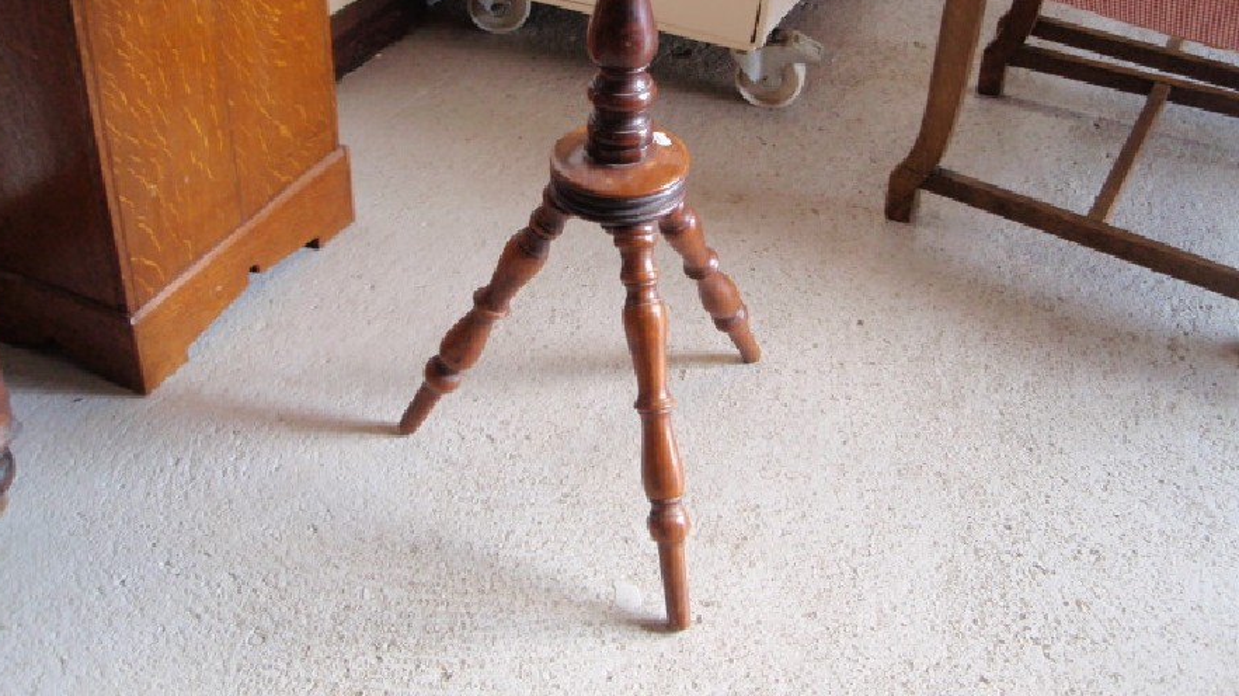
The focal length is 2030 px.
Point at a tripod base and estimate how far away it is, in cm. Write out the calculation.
Position in the image: (643, 312)
Edges: (578, 131), (670, 626)
Size in pixels = sqrt((670 - 578)^2 + (626 - 131)^2) = 503 px
Actual size ≈ 47.0 cm
Distance from the camera = focal length * actual size / size in pixels = 2030 * 47.0 / 503 = 189.7 cm
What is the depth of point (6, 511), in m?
2.004
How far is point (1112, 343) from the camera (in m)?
2.313
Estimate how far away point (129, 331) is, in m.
2.088
